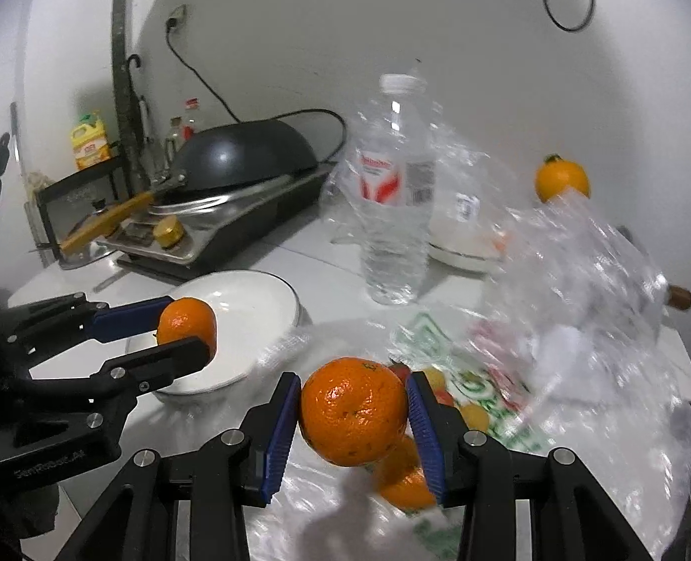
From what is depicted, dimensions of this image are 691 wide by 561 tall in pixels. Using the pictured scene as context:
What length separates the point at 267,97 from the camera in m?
0.64

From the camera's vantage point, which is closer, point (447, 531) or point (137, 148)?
point (447, 531)

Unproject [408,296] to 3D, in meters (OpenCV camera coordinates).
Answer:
(0.066, 0.016, 0.318)

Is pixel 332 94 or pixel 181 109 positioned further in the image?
pixel 181 109

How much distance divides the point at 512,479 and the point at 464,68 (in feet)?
1.99

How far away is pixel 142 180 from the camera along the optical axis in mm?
922

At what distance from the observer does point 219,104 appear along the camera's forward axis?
706mm

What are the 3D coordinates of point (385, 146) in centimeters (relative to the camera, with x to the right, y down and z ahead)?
(3.3, -11.4, 24.3)

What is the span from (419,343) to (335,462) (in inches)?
6.04

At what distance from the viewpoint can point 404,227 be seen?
27.5 centimetres

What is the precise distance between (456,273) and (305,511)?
31.6 centimetres

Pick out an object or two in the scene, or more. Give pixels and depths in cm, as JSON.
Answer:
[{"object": "printed plastic bag", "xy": [487, 416], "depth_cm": 17.7}, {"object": "green stem cap", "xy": [551, 159], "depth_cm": 40.6}]

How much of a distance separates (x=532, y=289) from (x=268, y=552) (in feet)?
0.84

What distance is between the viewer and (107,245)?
0.41 meters

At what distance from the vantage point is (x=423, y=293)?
33.6cm

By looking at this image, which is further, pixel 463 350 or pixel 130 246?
pixel 130 246

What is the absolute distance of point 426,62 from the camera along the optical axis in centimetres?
45.9

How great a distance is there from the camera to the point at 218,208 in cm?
39.6
